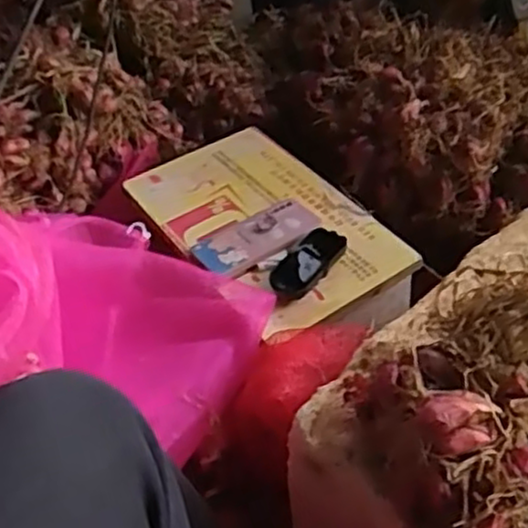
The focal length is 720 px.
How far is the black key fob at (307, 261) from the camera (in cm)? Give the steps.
Edges: (343, 235), (278, 301)
Real size ≈ 11.3 cm
Size in pixels = √((343 − 278)² + (301 − 235)²) = 93 px
Depth = focal length × real size / size in pixels = 720 × 11.3 / 93 = 87.5 cm
